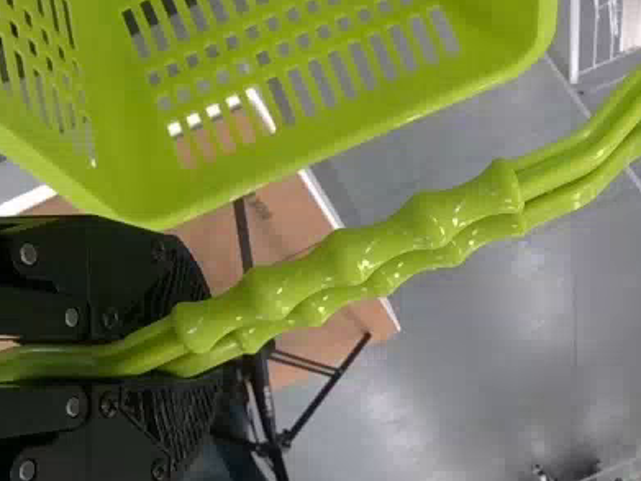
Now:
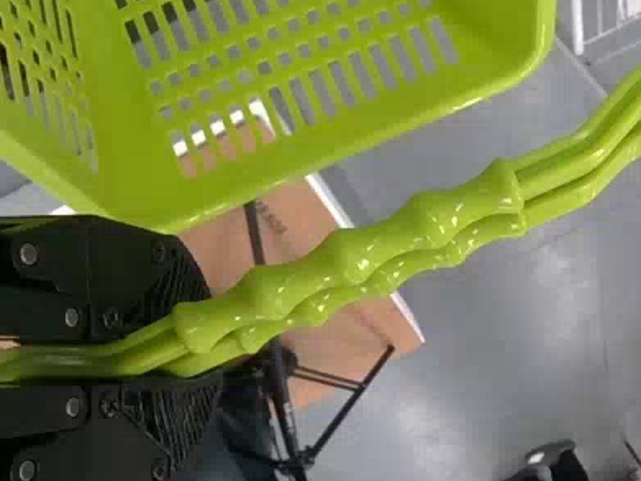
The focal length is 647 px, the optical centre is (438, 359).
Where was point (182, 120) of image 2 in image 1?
moved
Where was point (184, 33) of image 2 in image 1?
moved
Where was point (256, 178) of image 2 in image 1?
moved
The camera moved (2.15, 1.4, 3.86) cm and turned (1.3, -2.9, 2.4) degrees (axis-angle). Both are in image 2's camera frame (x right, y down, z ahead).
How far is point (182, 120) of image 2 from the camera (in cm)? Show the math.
Match in image 1: it moved, so can't triangulate
Depth ~ 37.4 cm
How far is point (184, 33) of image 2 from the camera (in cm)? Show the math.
Match in image 1: it moved, so can't triangulate
Depth ~ 36.4 cm
